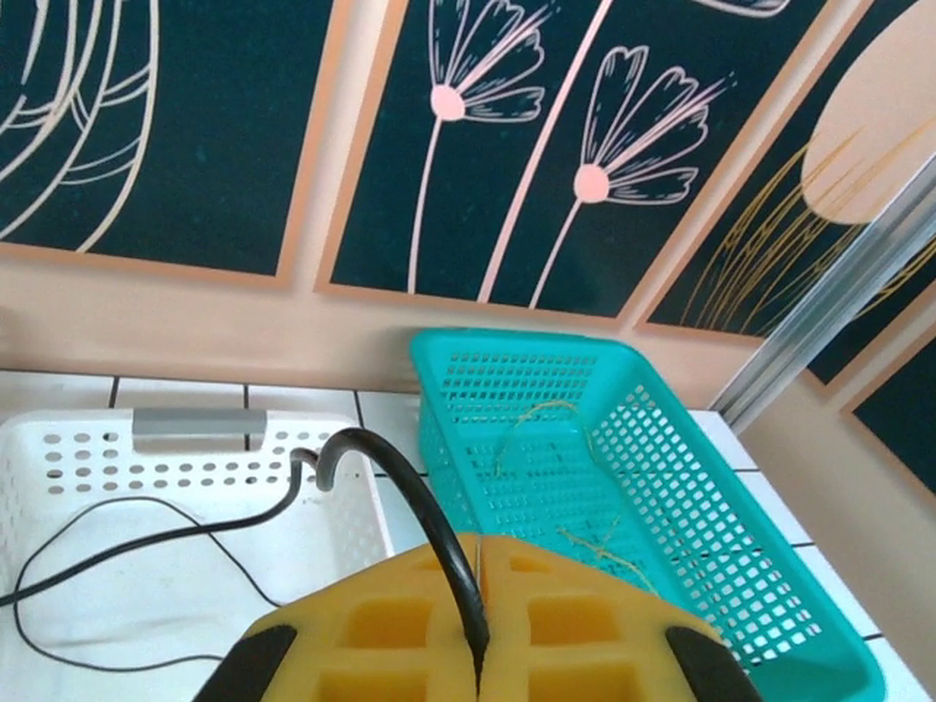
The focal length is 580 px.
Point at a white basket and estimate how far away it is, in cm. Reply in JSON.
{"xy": [167, 600], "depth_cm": 35.6}
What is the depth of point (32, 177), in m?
0.357
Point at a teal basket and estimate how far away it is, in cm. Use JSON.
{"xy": [560, 445], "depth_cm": 60.1}
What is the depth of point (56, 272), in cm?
40.3
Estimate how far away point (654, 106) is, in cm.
45.2
